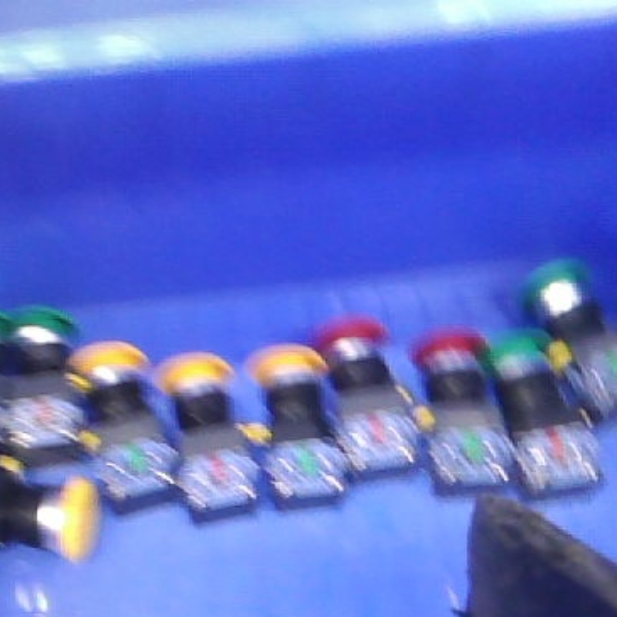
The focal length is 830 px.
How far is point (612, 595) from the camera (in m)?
0.09
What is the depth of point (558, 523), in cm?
39.0
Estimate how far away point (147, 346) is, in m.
0.45
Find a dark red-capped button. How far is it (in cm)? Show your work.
Location: (359, 327)
Opposite edges: (314, 337), (383, 326)
Size in the image = √((383 − 314)² + (337 − 326)²) = 70 px
True size ≈ 3.4 cm
Distance = focal length × true size ÷ size in the image = 830 × 3.4 ÷ 70 = 40.3 cm
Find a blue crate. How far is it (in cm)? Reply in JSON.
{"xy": [216, 198], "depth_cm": 39.7}
